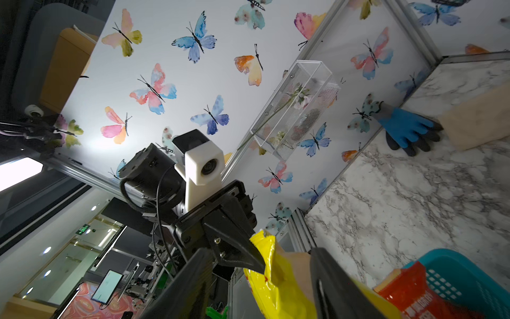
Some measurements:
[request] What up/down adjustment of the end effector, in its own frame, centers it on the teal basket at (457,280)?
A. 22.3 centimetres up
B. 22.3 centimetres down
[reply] B
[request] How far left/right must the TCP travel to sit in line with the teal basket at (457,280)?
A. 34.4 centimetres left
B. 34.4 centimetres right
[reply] B
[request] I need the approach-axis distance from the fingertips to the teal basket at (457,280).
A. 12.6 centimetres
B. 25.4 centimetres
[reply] A
